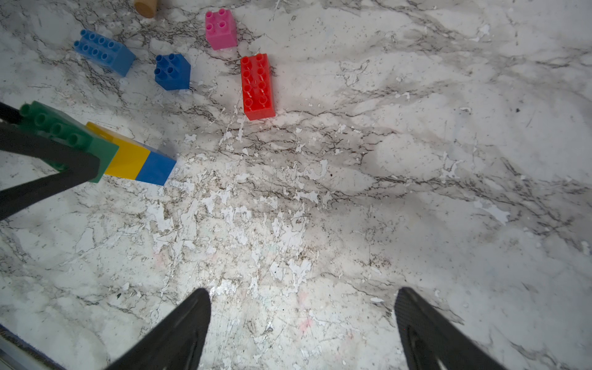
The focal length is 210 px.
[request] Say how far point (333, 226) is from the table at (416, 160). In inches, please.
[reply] My estimate is 4 inches.
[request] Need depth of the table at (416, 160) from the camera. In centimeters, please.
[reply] The camera is 22 centimeters from the table at (416, 160).
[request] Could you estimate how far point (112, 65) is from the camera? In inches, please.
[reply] About 10 inches from the camera.
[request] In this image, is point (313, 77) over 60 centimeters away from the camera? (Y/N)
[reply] N
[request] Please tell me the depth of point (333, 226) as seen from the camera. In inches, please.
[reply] It's about 9 inches away.
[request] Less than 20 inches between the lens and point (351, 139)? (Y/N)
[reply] Y
